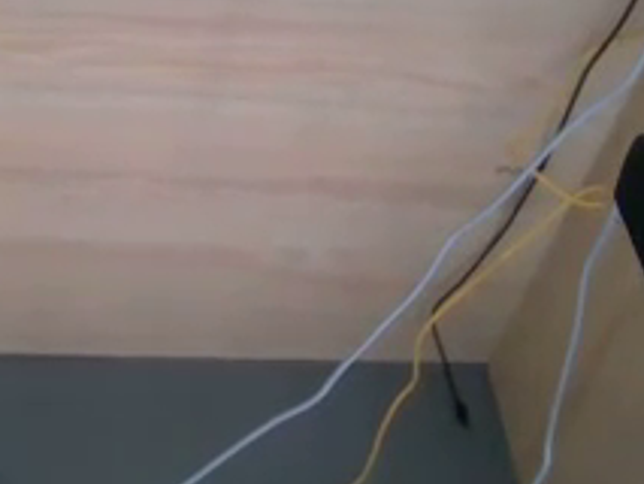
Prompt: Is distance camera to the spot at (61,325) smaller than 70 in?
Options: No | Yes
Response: Yes

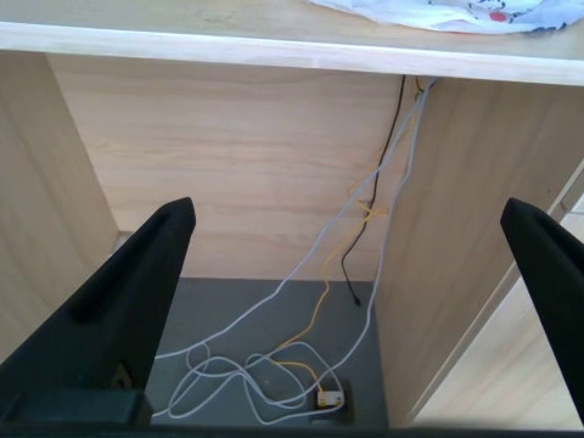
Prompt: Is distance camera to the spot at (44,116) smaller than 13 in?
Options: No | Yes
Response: No

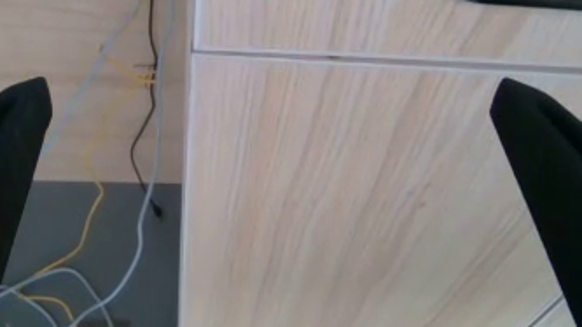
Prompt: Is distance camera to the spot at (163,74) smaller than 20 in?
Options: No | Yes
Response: No

